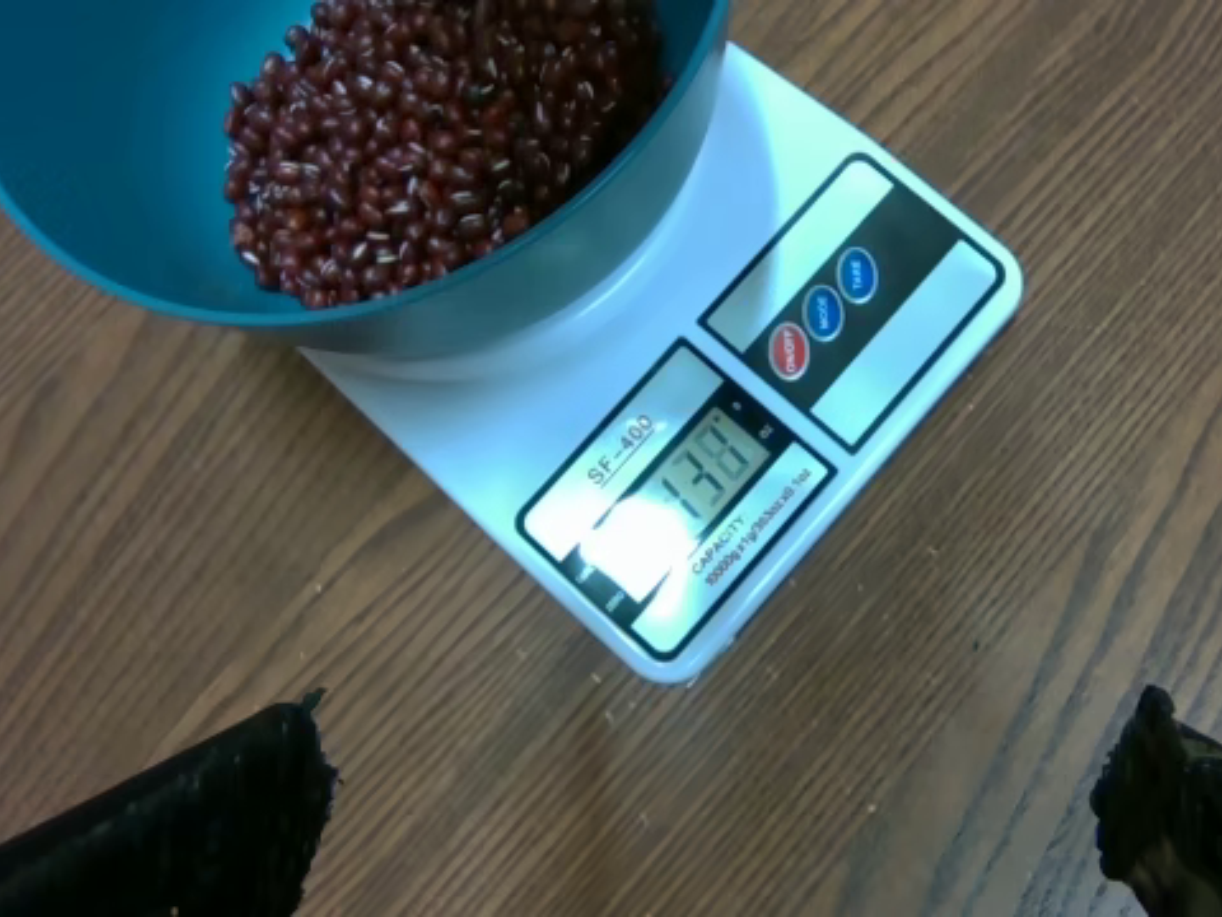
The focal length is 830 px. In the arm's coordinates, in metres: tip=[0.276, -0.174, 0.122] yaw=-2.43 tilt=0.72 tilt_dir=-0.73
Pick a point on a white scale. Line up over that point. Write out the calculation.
White scale: pixel (658, 444)
Spot straight below the gripper: (782, 712)
Error right in the picture ≈ -0.031 m
Error up in the picture ≈ 0.068 m
Picture right, in the arm's axes = (cos(yaw), sin(yaw)) = (cos(-2.43), sin(-2.43)) = (-0.757, -0.653)
Picture up, in the arm's axes = (-sin(yaw), cos(yaw)) = (0.653, -0.757)
Move = error right * picture right + error up * picture up = -0.031 * (-0.757, -0.653) + 0.068 * (0.653, -0.757) = (0.068, -0.031) m
New position = tip + move = (0.276, -0.174) + (0.068, -0.031) = (0.344, -0.205) m
Distance to move = sqrt(0.068^2 + (-0.031)^2) = 0.075 m
Lined up before moving (within 0.02 m)? 0.075 >= 0.02, so no
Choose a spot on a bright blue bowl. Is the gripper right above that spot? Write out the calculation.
Bright blue bowl: pixel (92, 77)
Spot straight below the gripper: (782, 712)
Error right in the picture ≈ -0.159 m
Error up in the picture ≈ 0.145 m
Picture right, in the arm's axes = (cos(yaw), sin(yaw)) = (cos(-2.43), sin(-2.43)) = (-0.757, -0.653)
Picture up, in the arm's axes = (-sin(yaw), cos(yaw)) = (0.653, -0.757)
Move = error right * picture right + error up * picture up = -0.159 * (-0.757, -0.653) + 0.145 * (0.653, -0.757) = (0.215, -0.006) m
New position = tip + move = (0.276, -0.174) + (0.215, -0.006) = (0.491, -0.180) m
Distance to move = sqrt(0.215^2 + (-0.006)^2) = 0.215 m
Lined up (within 0.02 m)? 0.215 >= 0.02, so no
